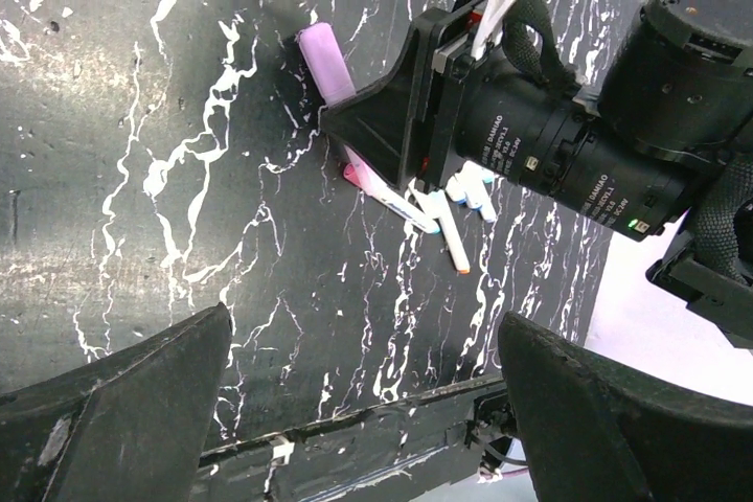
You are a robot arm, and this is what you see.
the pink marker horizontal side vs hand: Left.
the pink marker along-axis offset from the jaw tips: 197 mm.
